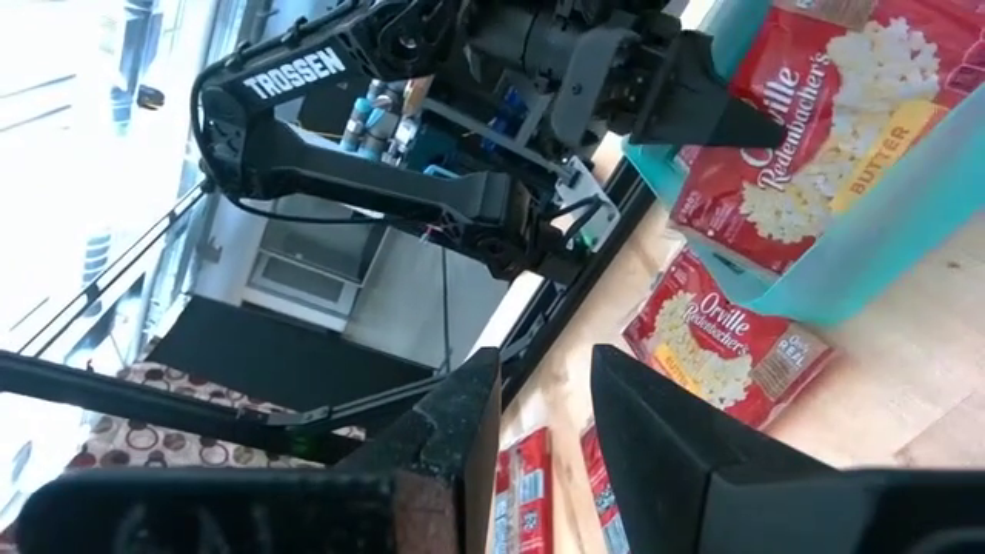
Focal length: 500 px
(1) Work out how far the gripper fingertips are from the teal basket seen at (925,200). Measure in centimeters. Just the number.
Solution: 23.5
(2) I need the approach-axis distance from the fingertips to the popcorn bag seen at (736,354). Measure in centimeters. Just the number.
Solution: 19.2
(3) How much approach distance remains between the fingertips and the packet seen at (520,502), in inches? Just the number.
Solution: 11.4
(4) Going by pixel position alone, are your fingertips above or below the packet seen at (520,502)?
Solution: above
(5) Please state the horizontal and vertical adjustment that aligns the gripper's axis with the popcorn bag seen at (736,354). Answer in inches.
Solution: right 5.9 / down 4.1
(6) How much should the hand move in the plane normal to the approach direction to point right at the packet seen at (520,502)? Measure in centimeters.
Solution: right 1.6 / down 32.5
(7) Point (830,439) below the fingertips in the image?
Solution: yes
